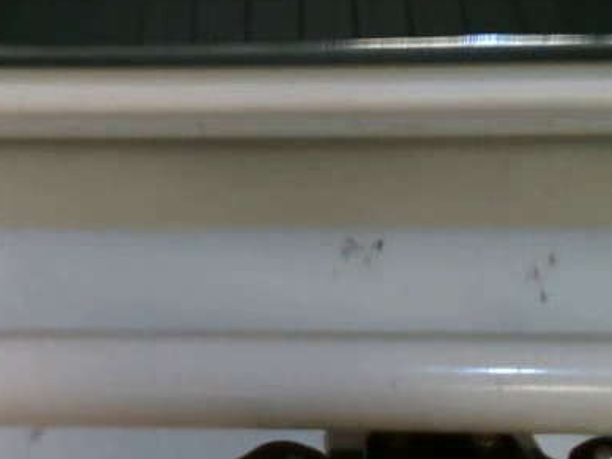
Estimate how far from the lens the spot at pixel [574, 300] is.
38.8 centimeters
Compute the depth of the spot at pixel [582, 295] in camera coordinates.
38.9 centimeters
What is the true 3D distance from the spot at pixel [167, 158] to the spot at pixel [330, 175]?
7.6 centimeters
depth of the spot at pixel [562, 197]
42.6 centimeters
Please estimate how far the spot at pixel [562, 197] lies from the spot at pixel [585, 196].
1.0 centimeters
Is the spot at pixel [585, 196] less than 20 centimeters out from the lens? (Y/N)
N
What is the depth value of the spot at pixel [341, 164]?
44.2 centimeters
